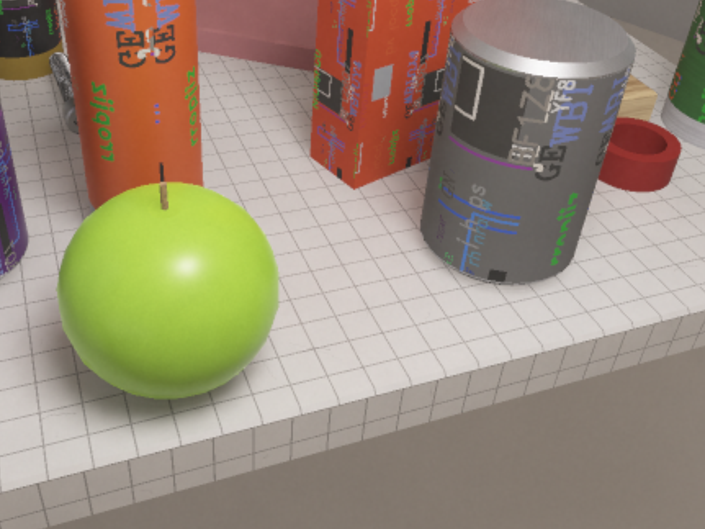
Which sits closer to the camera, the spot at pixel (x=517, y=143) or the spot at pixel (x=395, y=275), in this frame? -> the spot at pixel (x=517, y=143)
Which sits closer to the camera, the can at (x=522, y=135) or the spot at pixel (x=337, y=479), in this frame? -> the can at (x=522, y=135)
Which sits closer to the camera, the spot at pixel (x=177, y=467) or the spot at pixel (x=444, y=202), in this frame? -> the spot at pixel (x=177, y=467)
